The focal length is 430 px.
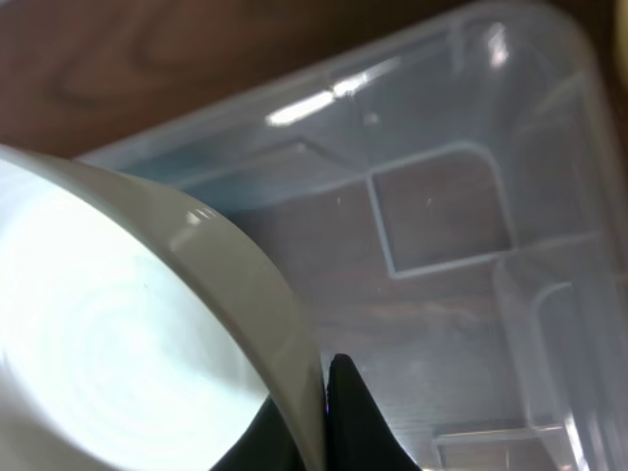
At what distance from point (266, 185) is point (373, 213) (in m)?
0.080

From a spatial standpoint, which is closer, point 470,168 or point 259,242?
point 470,168

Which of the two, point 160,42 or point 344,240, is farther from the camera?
point 160,42

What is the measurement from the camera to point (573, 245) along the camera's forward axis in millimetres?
235

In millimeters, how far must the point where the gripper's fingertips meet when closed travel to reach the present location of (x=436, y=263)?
182

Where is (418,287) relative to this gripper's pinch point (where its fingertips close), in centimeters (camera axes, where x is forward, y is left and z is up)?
(16.9, -6.4, 0.2)

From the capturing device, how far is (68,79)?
0.357 meters

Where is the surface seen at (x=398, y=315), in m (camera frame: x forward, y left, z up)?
(0.269, -0.054, -0.051)

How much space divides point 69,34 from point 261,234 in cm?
24.4

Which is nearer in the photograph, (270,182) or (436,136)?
(436,136)

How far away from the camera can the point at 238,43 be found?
0.304m

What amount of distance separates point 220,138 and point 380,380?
0.202m

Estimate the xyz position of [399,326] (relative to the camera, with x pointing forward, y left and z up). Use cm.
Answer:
(26.9, -5.4, -5.8)

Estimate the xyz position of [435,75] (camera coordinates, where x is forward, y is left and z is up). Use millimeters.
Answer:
(258, -74, 98)

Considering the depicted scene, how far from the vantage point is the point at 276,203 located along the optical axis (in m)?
0.296

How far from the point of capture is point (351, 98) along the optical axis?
277 mm

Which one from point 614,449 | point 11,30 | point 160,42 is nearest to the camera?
point 614,449

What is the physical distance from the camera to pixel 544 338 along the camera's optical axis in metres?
0.241

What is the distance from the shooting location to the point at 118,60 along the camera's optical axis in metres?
0.339

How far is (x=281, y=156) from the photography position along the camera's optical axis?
11.59 inches

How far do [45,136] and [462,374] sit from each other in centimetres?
38.4

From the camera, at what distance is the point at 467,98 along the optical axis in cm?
25.2

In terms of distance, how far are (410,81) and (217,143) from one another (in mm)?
142

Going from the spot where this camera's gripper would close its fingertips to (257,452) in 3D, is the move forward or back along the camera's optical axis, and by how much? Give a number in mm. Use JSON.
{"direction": "back", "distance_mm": 39}

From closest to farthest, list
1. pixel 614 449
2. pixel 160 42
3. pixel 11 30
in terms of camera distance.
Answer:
pixel 614 449, pixel 160 42, pixel 11 30

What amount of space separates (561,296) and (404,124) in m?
0.136

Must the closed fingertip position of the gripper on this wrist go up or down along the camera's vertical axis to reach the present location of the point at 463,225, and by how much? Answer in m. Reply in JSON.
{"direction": "up", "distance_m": 0.040}
